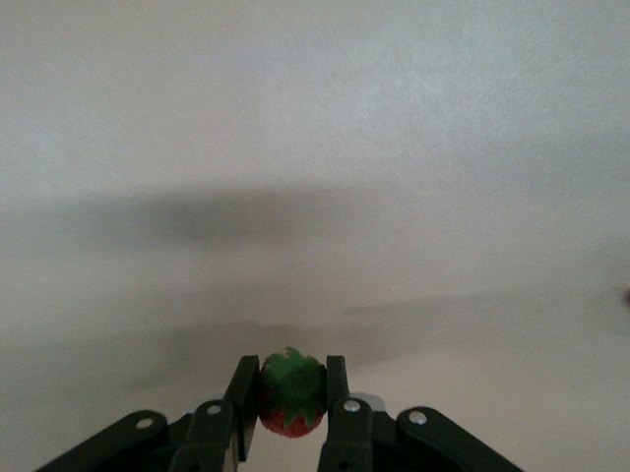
(1) 10 cm — is the spot at pixel (501, 108) closer than that to the camera? Reply YES or NO.
Solution: NO
(2) Distance of the spot at pixel (25, 259) relative to the spot at pixel (370, 274)? Give it in centimetres. Just the number.
Solution: 18.7
(3) The spot at pixel (454, 412) vs the spot at pixel (613, 50), which is nearer the lens?
Solution: spot at pixel (613, 50)
(4) What distance separates the spot at pixel (370, 274) from the camera? Give it in centimetres. Just the number.
Solution: 20.6
(5) Is the gap between the camera and the spot at pixel (78, 32) smaller than 10 cm? Reply YES or NO.
Solution: NO
(6) What is the distance between the spot at pixel (78, 32) and the spot at pixel (454, 412), measured point to point? Give it in centimetres. Just the number.
Solution: 28.4
